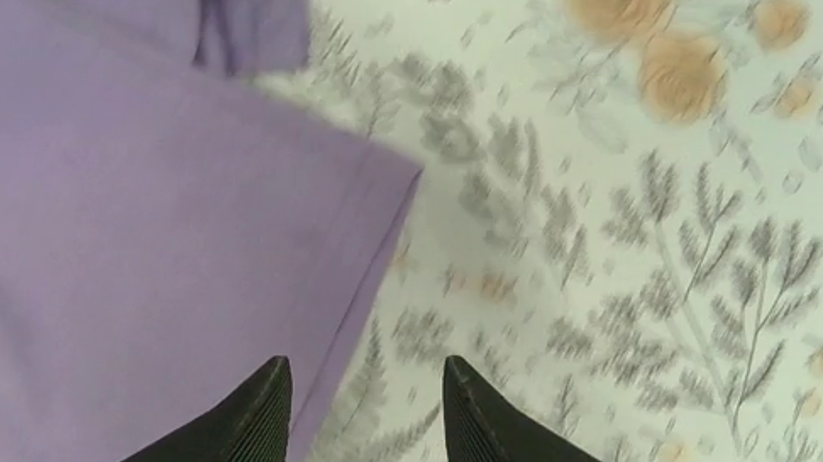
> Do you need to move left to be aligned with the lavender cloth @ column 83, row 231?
yes
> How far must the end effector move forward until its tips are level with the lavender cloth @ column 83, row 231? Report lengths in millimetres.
around 108mm
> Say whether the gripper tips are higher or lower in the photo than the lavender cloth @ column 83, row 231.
lower
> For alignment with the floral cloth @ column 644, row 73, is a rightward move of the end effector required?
yes
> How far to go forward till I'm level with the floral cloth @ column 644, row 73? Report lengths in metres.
around 0.133m
